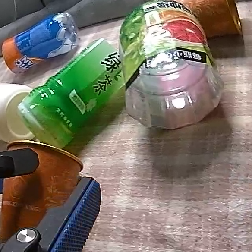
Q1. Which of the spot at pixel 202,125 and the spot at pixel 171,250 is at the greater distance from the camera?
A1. The spot at pixel 202,125, it's more distant.

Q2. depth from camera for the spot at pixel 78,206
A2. Close to 100 mm.

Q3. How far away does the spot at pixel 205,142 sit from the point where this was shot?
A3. It's 215 mm away.

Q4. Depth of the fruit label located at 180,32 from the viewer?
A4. Roughly 197 mm.

